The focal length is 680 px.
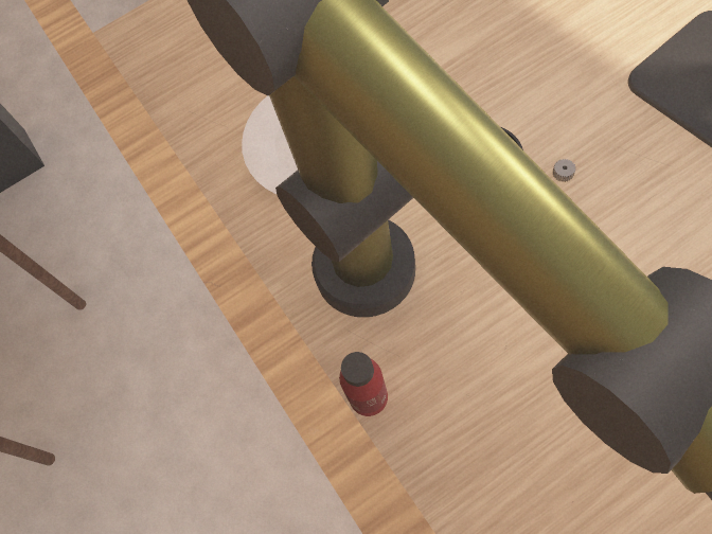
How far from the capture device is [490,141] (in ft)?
1.34

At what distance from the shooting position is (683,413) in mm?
398

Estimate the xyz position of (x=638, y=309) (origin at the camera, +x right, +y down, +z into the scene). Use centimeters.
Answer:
(16.8, 2.5, 41.1)

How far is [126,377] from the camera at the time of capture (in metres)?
1.61

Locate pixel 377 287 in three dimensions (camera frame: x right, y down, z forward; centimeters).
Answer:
(2.4, 2.3, 75.4)

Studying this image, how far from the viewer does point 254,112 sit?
0.90 metres

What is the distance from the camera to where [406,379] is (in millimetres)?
743

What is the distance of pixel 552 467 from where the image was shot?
69.0cm

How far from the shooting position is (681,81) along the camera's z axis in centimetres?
85.0

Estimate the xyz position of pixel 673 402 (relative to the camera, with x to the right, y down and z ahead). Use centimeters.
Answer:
(18.2, 7.8, 39.8)

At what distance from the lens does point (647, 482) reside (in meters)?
0.68

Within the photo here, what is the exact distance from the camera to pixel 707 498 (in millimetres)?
664
